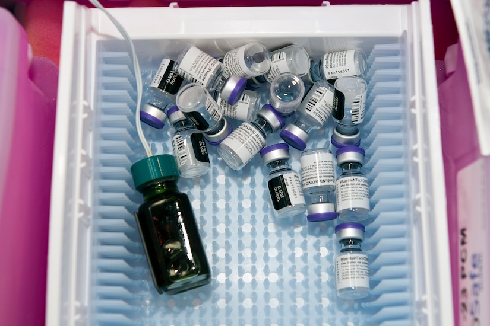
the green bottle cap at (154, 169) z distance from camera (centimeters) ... 33.5
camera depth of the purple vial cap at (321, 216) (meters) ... 0.353
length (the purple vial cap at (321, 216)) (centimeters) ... 1.4
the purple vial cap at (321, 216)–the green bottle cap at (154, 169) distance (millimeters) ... 80
